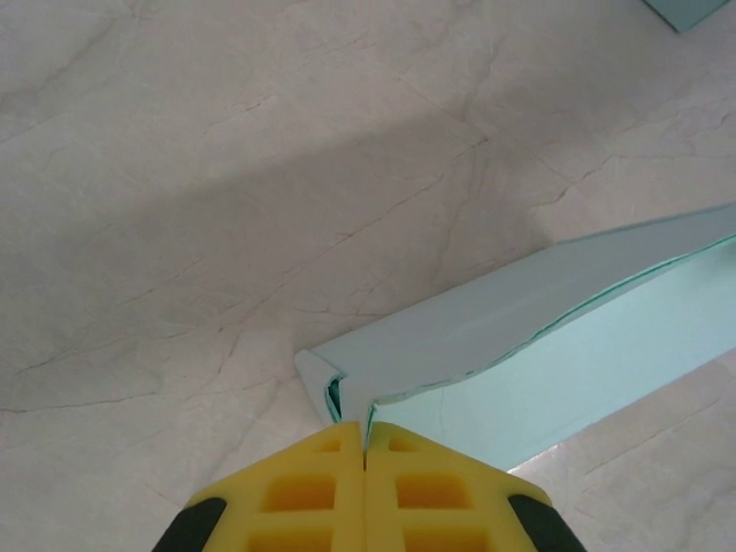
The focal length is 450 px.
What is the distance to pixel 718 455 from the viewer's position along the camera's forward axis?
0.829ft

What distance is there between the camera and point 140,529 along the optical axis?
0.187 metres

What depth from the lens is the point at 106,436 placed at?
7.47 inches

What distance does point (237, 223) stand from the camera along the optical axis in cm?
21.5

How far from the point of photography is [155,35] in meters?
0.219

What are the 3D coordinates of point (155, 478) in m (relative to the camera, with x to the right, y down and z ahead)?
(-0.088, 0.086, 0.191)

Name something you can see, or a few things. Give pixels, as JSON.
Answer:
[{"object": "box", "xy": [541, 334]}]

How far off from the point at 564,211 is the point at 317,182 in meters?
0.140

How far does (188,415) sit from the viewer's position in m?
0.198

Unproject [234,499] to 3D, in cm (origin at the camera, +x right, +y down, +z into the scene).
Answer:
(-1.8, 3.1, 6.3)

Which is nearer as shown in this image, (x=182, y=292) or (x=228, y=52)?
(x=182, y=292)

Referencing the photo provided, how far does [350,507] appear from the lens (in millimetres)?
61

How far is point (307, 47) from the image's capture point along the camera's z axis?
0.236 meters

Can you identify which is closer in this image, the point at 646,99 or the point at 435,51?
the point at 435,51

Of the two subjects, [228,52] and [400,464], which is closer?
[400,464]

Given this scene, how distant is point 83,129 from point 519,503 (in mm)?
230

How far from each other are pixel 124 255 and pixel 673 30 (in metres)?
0.358

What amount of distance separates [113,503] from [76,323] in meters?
0.077
